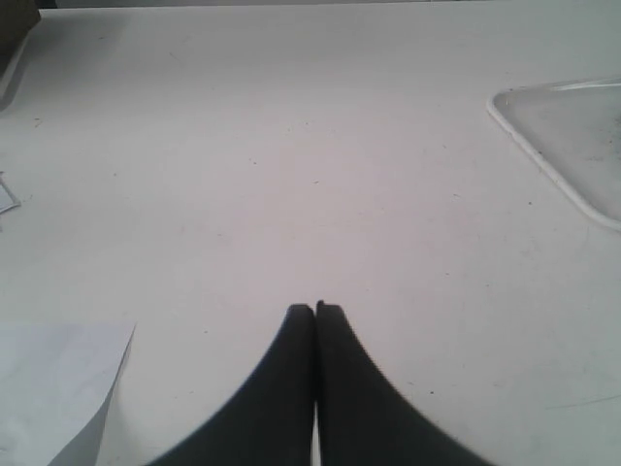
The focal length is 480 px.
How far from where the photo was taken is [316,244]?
1.035 feet

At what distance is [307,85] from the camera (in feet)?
1.571

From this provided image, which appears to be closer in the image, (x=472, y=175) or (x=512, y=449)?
(x=512, y=449)

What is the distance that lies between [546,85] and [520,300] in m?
0.270

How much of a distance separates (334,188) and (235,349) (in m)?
0.149

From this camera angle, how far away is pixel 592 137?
40.8cm

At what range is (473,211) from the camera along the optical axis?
0.341 m

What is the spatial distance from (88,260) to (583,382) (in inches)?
11.41

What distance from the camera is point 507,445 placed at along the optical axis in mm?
220

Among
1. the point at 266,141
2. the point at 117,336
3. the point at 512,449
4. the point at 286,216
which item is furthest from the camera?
the point at 266,141

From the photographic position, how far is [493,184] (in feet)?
1.187

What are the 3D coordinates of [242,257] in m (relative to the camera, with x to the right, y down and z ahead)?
(-0.043, 0.030, 0.306)

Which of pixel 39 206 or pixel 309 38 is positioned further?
pixel 309 38

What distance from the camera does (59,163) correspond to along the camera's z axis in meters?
0.383

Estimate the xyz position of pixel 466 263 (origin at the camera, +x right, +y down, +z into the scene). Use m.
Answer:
(0.099, 0.033, 0.303)

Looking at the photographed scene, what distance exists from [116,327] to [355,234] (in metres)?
0.157

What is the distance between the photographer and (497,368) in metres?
0.249

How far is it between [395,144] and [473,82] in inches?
5.52

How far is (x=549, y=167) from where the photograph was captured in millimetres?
368

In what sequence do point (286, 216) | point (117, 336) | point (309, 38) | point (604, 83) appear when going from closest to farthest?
1. point (117, 336)
2. point (286, 216)
3. point (604, 83)
4. point (309, 38)

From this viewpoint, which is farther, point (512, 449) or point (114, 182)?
point (114, 182)

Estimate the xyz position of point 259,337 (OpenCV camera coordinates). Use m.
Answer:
(-0.027, 0.069, 0.262)

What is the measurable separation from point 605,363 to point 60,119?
44.8 centimetres
